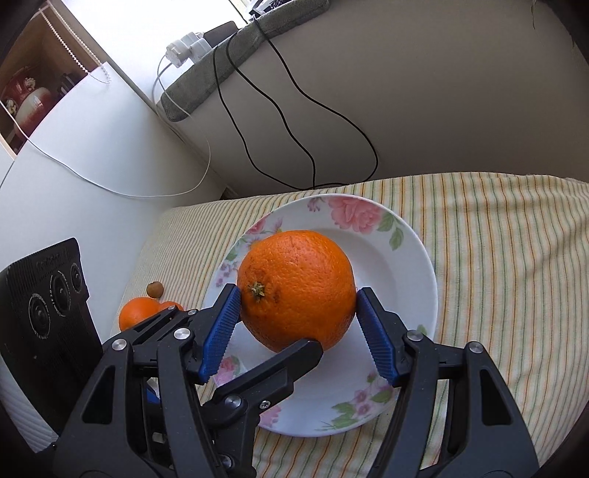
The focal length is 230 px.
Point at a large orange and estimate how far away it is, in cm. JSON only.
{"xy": [296, 288], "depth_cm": 9.9}
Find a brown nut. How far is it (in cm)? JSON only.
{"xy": [155, 288], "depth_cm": 27.6}
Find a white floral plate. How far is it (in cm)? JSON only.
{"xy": [408, 264], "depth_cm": 12.3}
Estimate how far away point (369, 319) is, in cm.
9.2
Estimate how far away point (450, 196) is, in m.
0.153
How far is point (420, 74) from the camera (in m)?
0.205
